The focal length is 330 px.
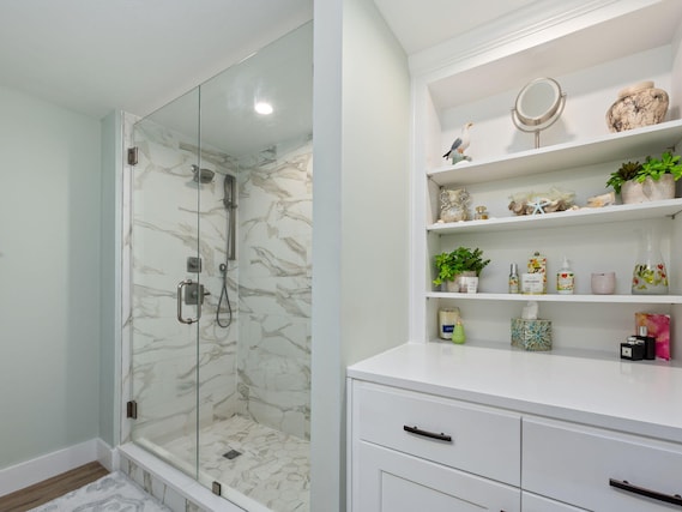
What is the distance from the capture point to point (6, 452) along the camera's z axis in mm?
1806

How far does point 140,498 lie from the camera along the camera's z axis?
5.74 ft

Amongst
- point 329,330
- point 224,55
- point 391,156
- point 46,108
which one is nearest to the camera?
point 329,330

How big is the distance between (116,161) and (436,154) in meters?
1.97

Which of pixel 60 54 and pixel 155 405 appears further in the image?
pixel 155 405

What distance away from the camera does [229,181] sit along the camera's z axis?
1885 mm

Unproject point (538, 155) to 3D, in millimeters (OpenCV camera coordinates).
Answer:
(757, -386, 1280)

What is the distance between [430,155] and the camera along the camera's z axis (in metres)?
1.55

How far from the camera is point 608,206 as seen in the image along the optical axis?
117 centimetres

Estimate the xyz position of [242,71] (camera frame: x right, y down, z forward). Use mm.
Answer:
(-503, -943, 1682)

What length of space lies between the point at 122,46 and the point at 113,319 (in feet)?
5.10

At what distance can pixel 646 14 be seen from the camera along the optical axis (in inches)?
44.6

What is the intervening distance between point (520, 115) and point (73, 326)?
9.05ft

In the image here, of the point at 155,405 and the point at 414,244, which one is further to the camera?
the point at 155,405

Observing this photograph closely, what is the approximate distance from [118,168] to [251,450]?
6.22 ft

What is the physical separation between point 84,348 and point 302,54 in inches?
87.6

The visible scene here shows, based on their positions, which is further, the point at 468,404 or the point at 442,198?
the point at 442,198

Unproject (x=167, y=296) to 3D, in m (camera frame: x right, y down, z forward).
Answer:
(-1.08, 0.25, 2.03)

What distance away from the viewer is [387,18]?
4.29ft

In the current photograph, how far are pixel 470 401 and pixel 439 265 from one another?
0.76 m

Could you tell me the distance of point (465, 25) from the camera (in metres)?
1.34

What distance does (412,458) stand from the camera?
0.94m

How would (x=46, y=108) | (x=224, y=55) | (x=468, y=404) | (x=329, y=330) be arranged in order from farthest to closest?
(x=46, y=108) → (x=224, y=55) → (x=329, y=330) → (x=468, y=404)
